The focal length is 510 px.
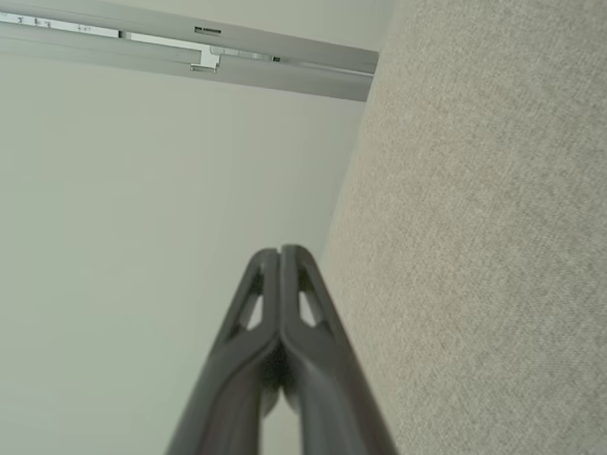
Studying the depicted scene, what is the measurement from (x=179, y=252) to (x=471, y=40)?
595mm

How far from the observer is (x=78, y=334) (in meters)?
0.797

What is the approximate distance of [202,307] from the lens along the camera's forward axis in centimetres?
81.2

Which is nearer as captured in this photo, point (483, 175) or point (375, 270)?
point (483, 175)

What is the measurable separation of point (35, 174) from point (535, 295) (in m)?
0.655

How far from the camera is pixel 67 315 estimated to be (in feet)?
2.550

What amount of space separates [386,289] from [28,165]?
0.557m

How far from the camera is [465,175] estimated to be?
0.230 meters

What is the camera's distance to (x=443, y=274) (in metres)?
0.239

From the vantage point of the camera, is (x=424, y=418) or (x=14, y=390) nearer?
(x=424, y=418)

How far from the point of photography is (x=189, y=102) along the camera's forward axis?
2.126 ft

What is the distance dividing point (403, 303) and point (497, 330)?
78 mm

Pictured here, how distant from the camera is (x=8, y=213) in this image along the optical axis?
0.679 meters

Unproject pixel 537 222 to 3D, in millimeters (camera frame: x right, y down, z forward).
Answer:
(82, -1, 186)

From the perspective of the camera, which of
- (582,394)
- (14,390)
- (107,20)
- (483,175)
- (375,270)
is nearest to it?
(582,394)

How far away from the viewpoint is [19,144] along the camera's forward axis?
636 millimetres

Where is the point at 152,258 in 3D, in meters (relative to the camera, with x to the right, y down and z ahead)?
(-0.226, 0.049, 0.753)

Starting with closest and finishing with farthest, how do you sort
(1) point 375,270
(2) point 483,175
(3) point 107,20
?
1. (2) point 483,175
2. (1) point 375,270
3. (3) point 107,20

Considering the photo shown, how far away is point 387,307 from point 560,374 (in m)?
0.128

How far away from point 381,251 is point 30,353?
0.720 m

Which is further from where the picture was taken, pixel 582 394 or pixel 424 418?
pixel 424 418

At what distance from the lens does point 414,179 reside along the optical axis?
0.277 meters

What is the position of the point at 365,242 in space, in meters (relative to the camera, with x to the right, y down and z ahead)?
(0.041, 0.011, 0.339)
